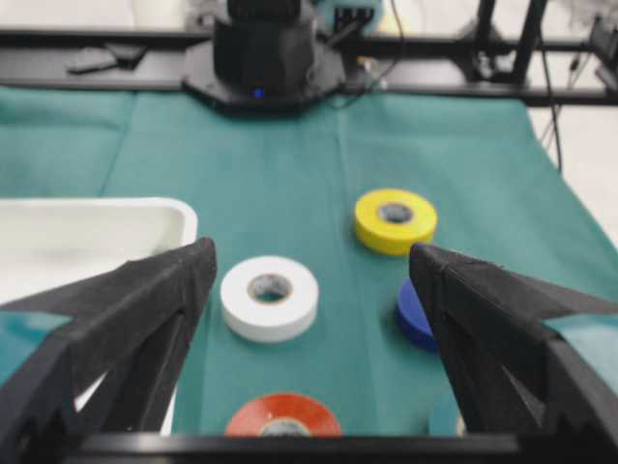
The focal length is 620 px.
Give me the range from the camera to the point at (462,139). -> 0.725 meters.
Which one is closer up, the point at (119,140) or the point at (191,273)? -> The point at (191,273).
Any idea how far the point at (462,139) is from the point at (191,273)? -> 0.628 meters.
What's the front-to-back distance from the point at (484,362) to the point at (78,242), relative to the camera? -> 0.395 meters.
Is the point at (128,404) less than 0.17 meters from the camera? -> Yes.
How far back from the lens is the point at (466,274)? -> 0.125 meters.
